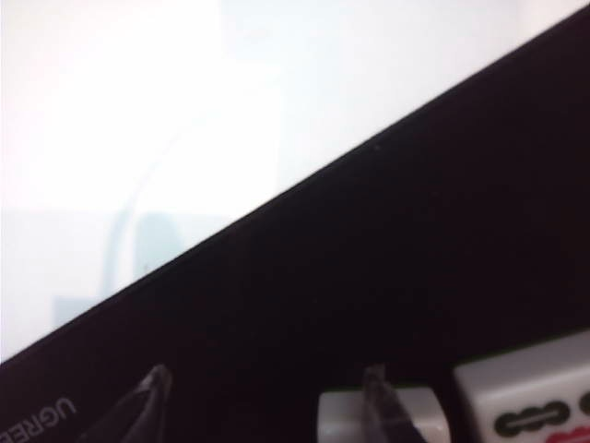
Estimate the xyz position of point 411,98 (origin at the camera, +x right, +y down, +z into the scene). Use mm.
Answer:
(32, -36, 123)

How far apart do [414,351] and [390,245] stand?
3.2 centimetres

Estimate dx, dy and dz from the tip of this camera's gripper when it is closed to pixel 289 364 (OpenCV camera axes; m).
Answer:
(0.005, 0.005, 0.034)

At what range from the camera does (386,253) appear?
0.12 meters

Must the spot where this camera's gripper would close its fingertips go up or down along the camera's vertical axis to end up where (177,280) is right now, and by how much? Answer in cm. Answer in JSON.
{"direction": "up", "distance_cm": 2.0}

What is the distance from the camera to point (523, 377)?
102mm

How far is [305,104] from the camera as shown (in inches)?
4.94

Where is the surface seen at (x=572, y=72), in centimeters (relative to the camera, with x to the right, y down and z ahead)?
(7.4, -4.1, 11.6)

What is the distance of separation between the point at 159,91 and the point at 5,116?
5.1 centimetres

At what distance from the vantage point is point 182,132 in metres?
0.13

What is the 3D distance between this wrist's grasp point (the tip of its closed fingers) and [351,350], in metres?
0.04

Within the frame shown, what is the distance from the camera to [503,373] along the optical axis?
0.348 ft

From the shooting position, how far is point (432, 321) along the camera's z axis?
12.3cm

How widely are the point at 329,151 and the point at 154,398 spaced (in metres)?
0.08

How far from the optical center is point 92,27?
129 mm

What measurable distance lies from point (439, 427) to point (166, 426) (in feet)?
0.28

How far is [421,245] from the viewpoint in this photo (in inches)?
4.82

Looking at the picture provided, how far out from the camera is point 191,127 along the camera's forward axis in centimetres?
12.9

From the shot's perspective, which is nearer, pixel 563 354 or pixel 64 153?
pixel 563 354

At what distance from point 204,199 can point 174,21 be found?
0.178ft

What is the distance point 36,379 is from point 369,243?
0.12 meters

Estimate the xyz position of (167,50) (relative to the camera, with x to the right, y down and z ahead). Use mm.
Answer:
(-41, -52, 128)

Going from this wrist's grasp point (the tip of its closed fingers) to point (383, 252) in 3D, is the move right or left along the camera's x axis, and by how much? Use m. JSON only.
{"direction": "right", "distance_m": 0.033}
